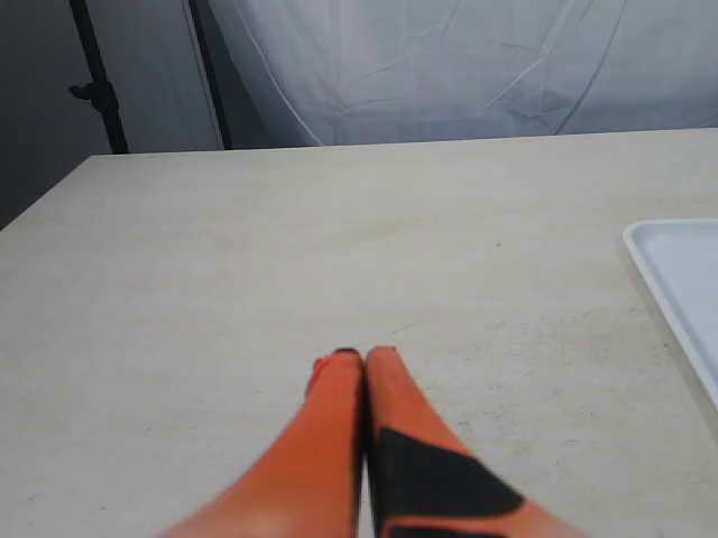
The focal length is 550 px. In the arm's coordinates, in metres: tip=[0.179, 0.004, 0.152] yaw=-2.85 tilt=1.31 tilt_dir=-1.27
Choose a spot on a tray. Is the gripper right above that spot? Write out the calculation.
Tray: pixel (673, 263)
Where the gripper would land: below the picture
Offset right in the picture ≈ 0.248 m
Offset up in the picture ≈ 0.277 m
Picture right, in the arm's axes = (cos(yaw), sin(yaw)) = (cos(-2.85), sin(-2.85)) = (-0.958, -0.287)
Picture up, in the arm's axes = (-sin(yaw), cos(yaw)) = (0.287, -0.958)
Move = offset right × picture right + offset up × picture up = 0.248 × (-0.958, -0.287) + 0.277 × (0.287, -0.958) = (-0.158, -0.337) m
New position = tip + move = (0.179, 0.004) + (-0.158, -0.337) = (0.021, -0.333) m
Length of the move = √((-0.158)² + (-0.337)²) = 0.372 m
Lined up (within 0.02 m)? 0.372 ≥ 0.02, so no
